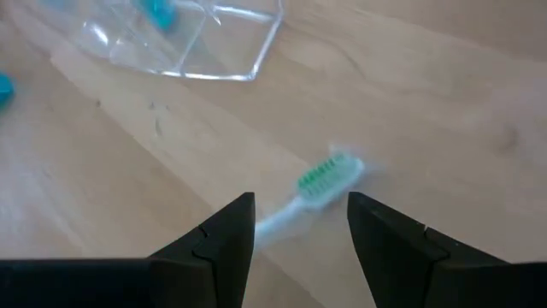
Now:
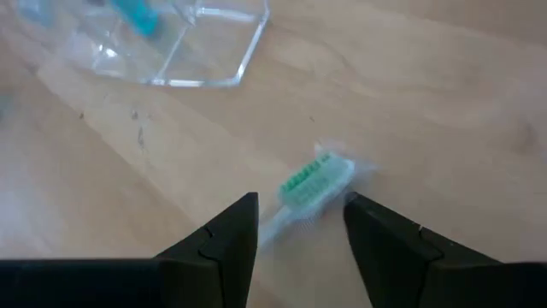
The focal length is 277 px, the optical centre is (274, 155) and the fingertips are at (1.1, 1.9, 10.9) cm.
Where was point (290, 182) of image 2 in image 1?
[304, 177]
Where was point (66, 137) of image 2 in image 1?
[83, 123]
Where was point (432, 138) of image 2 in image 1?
[432, 138]
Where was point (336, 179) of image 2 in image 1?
[347, 176]
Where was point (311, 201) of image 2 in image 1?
[325, 192]
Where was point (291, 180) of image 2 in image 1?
[306, 176]
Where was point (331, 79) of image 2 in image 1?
[342, 79]
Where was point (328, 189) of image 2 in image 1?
[340, 184]
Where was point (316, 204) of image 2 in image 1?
[329, 196]
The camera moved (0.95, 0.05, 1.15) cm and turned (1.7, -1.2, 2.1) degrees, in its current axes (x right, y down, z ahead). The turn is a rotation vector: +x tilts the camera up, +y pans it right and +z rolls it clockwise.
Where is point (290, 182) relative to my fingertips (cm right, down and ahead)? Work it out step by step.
In image 1: (304, 177)
Lens distortion: small
Without the rotation = (304, 177) rotated by (-1.7, 1.2, -2.1) degrees = (311, 184)
Disparity in x = 311 - 290 = 21 px
Pixels from centre = 311 - 274 = 37 px
Depth = (focal length * move right - pixels from centre * move ahead) / disparity = (277 * 0.95 - 37 * 1.15) / 21 = (263.15 - 42.55) / 21 = 220.6 / 21 = 10.5 cm
Right of the camera = (x - centre x) * depth / focal length = (290 - 274) * 10.5 / 277 = 0.6 cm
Down from the camera = (y - centre y) * depth / focal length = (182 - 155) * 10.5 / 277 = 1.0 cm
Offset = (right, down, depth) - fingertips = (0.6, 1.0, 10.5) - (1.1, 1.9, 10.9) = (-0.5, -0.9, -0.4) cm
Between the fingers? yes
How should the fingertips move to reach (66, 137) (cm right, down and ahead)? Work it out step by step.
In image 1: (83, 123)
Lens distortion: small
Without the rotation = (83, 123) rotated by (-1.7, 1.2, -2.1) degrees = (91, 138)
Disparity in x = 91 - 66 = 25 px
Pixels from centre = 91 - 274 = -183 px
Depth = (focal length * move right - pixels from centre * move ahead) / disparity = (277 * 0.95 - (-183) * 1.15) / 25 = (263.15 - (-210.45)) / 25 = 473.6 / 25 = 18.9 cm
Right of the camera ~ -14.4 cm
Down from the camera ~ -1.3 cm
Offset = (right, down, depth) - fingertips = (-14.4, -1.3, 18.9) - (1.1, 1.9, 10.9) = (-15.5, -3.2, 8.0) cm
Between the fingers? no
